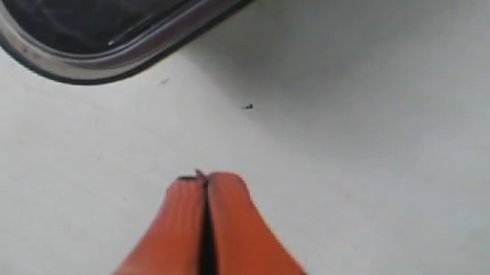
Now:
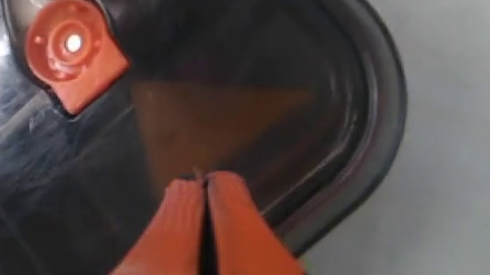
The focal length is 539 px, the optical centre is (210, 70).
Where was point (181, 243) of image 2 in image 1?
on the gripper
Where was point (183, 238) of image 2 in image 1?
on the gripper
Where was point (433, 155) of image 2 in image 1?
out of view
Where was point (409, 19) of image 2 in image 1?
out of view
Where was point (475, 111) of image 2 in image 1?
out of view
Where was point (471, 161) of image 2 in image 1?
out of view
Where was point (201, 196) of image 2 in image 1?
on the gripper
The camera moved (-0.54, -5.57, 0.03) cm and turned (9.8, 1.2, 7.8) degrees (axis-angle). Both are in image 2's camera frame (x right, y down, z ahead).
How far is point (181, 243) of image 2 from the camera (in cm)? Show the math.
In image 1: it moves with the camera, so can't triangulate
Estimated depth ≈ 8.6 cm
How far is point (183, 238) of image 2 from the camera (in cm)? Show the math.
In image 1: it moves with the camera, so can't triangulate
Estimated depth ≈ 8.8 cm
